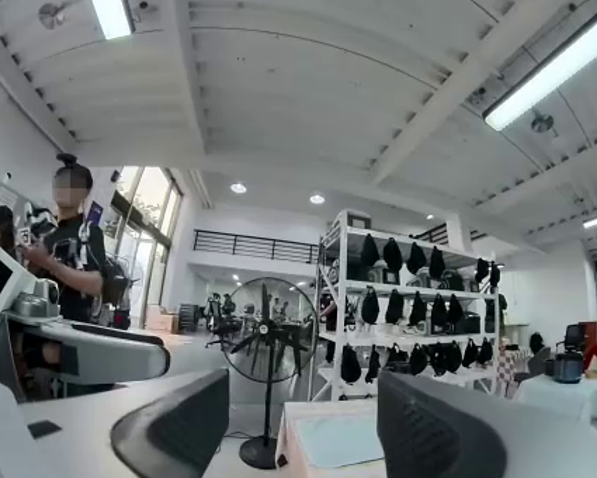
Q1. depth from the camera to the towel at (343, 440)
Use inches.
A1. 21 inches

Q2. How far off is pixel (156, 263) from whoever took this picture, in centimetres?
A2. 527 centimetres

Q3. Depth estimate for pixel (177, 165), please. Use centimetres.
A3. 212 centimetres

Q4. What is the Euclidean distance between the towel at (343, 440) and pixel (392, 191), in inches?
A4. 100 inches

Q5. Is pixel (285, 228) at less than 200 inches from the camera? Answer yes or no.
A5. No

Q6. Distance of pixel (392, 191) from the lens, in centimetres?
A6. 249 centimetres

